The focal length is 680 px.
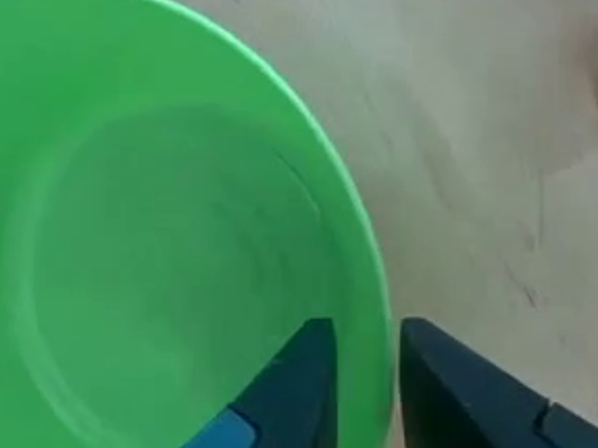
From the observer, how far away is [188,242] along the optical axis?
139mm

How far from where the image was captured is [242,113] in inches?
5.10

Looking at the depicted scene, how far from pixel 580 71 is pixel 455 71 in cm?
2.4

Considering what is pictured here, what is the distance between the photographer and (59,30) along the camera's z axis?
0.12 m

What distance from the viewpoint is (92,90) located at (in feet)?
0.43

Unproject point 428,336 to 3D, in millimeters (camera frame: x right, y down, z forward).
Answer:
(19, 16, 97)

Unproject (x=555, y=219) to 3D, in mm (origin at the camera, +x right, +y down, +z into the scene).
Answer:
(51, -1, 133)

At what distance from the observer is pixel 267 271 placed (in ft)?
0.45

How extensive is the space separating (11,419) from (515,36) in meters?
0.13

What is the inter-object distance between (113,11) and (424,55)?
0.06m

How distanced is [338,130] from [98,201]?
52 millimetres

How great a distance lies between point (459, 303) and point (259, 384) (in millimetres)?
71

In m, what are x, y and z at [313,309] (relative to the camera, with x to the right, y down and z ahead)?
(0.003, 0.017, 0.134)

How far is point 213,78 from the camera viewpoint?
0.12 meters

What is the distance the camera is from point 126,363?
0.471ft

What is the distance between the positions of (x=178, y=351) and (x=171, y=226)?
0.03 meters

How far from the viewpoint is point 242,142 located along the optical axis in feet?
0.44

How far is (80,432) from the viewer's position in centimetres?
14.3
